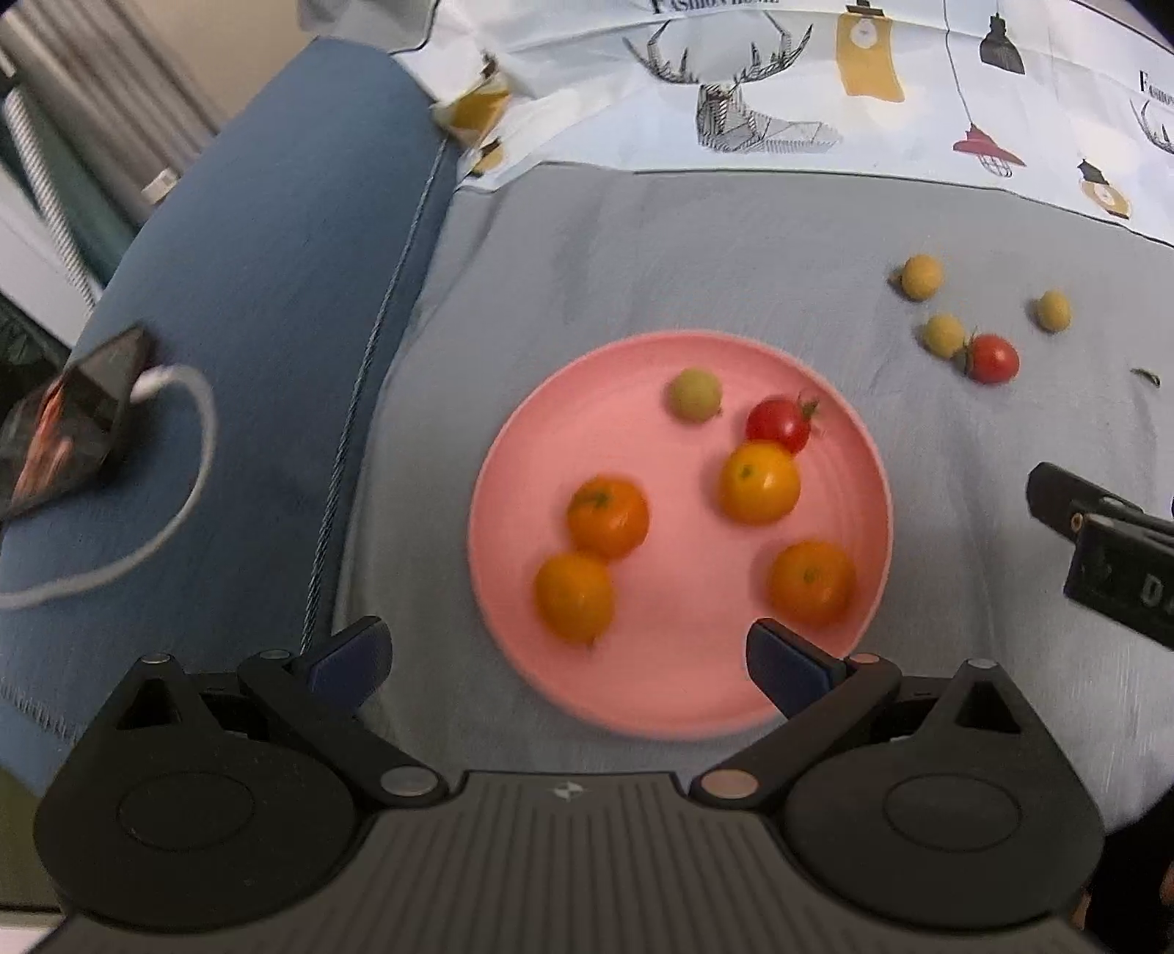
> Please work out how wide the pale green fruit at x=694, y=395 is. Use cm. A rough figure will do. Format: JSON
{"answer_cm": 3}
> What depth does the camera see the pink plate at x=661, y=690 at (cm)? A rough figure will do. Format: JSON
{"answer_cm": 23}
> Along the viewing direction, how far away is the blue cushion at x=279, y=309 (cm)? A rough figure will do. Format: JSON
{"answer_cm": 24}
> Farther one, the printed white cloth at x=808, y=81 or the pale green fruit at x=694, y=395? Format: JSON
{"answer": "printed white cloth"}
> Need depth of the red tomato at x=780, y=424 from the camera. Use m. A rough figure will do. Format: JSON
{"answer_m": 0.25}
